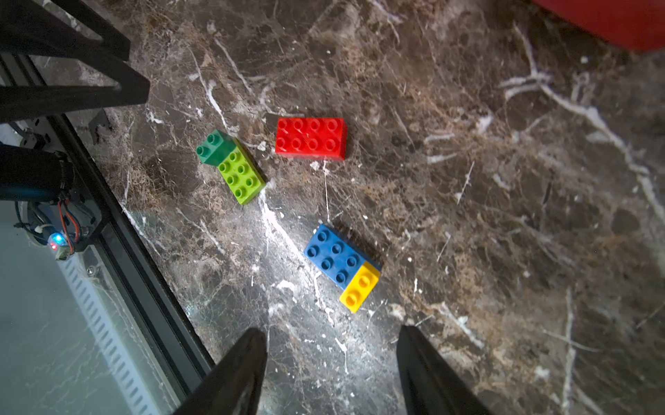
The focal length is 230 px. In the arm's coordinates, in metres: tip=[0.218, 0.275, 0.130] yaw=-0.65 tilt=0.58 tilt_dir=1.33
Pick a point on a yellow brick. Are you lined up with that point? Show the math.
Yellow brick: at (365, 278)
Spot straight below the gripper: (360, 287)
Offset right in the image ≈ 0.003 m
Offset up in the image ≈ 0.006 m
Image right, in the arm's axes = (cos(yaw), sin(yaw)) = (cos(-0.65), sin(-0.65)) = (0.796, -0.605)
Image up, in the arm's axes = (-sin(yaw), cos(yaw)) = (0.605, 0.796)
Move = offset right × image right + offset up × image up = 0.003 × (0.796, -0.605) + 0.006 × (0.605, 0.796) = (0.006, 0.003) m
New position = tip + move = (0.218, 0.275) + (0.006, 0.003) = (0.224, 0.278) m
Distance to move = √(0.006² + 0.003²) = 0.007 m
Lined up (within 0.02 m)? 0.007 < 0.02, so yes
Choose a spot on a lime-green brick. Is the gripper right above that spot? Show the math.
Lime-green brick: at (239, 172)
Spot straight below the gripper: (360, 287)
Offset right in the image ≈ -0.128 m
Offset up in the image ≈ 0.092 m
Image right, in the arm's axes = (cos(yaw), sin(yaw)) = (cos(-0.65), sin(-0.65)) = (0.796, -0.605)
Image up, in the arm's axes = (-sin(yaw), cos(yaw)) = (0.605, 0.796)
Move = offset right × image right + offset up × image up = -0.128 × (0.796, -0.605) + 0.092 × (0.605, 0.796) = (-0.046, 0.151) m
New position = tip + move = (0.218, 0.275) + (-0.046, 0.151) = (0.172, 0.426) m
Distance to move = √((-0.046)² + 0.151²) = 0.158 m
Lined up (within 0.02 m)? 0.158 ≥ 0.02, so no
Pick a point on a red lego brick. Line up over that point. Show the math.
Red lego brick: at (308, 137)
Spot straight below the gripper: (360, 287)
Offset right in the image ≈ -0.050 m
Offset up in the image ≈ 0.117 m
Image right, in the arm's axes = (cos(yaw), sin(yaw)) = (cos(-0.65), sin(-0.65)) = (0.796, -0.605)
Image up, in the arm's axes = (-sin(yaw), cos(yaw)) = (0.605, 0.796)
Move = offset right × image right + offset up × image up = -0.050 × (0.796, -0.605) + 0.117 × (0.605, 0.796) = (0.031, 0.123) m
New position = tip + move = (0.218, 0.275) + (0.031, 0.123) = (0.249, 0.398) m
Distance to move = √(0.031² + 0.123²) = 0.127 m
Already lined up (within 0.02 m)? 0.127 ≥ 0.02, so no
